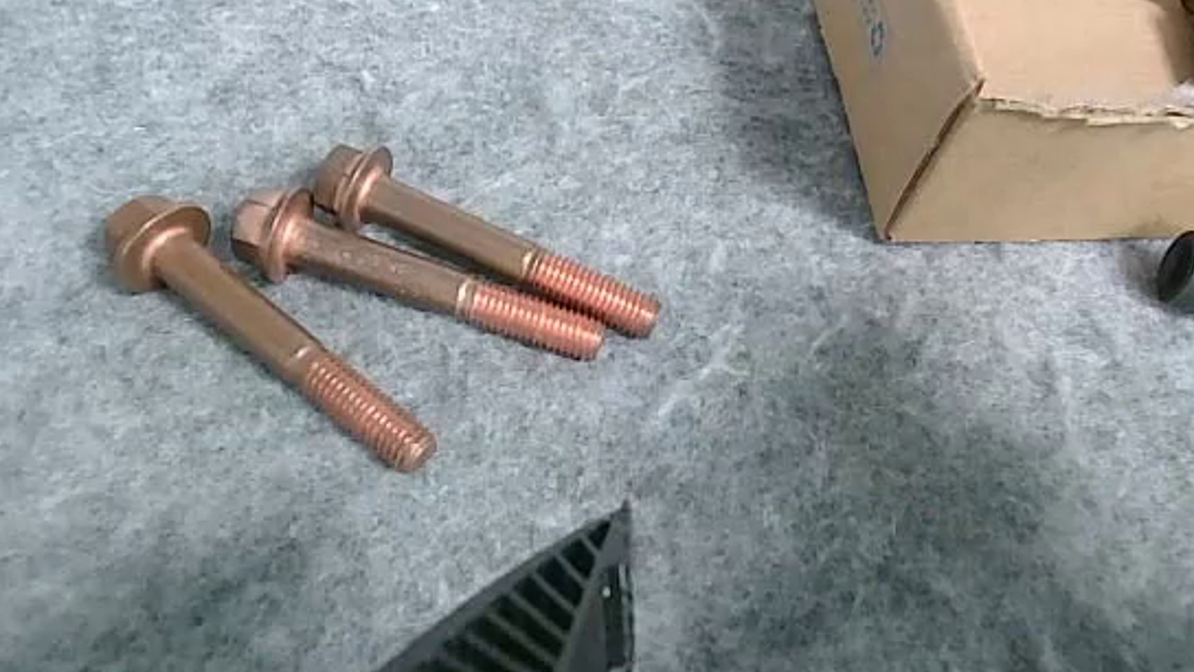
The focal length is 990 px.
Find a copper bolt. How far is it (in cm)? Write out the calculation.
Position in the image: (277, 236)
Edges: (236, 221), (540, 299)
Apparent size = √((540 − 236)² + (299 − 221)²) = 314 px
Actual size ≈ 6.1 cm
Depth = focal length × actual size / apparent size = 990 × 6.1 / 314 = 19.2 cm
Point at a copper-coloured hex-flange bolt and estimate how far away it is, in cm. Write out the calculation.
Position in the image: (159, 236)
Edges: (112, 213), (414, 417)
Apparent size = √((414 − 112)² + (417 − 213)²) = 364 px
Actual size ≈ 7.1 cm
Depth = focal length × actual size / apparent size = 990 × 7.1 / 364 = 19.3 cm
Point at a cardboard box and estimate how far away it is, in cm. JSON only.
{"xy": [1008, 29], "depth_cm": 27.4}
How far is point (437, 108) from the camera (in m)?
0.233
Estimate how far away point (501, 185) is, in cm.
22.6
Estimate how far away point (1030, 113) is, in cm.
19.2
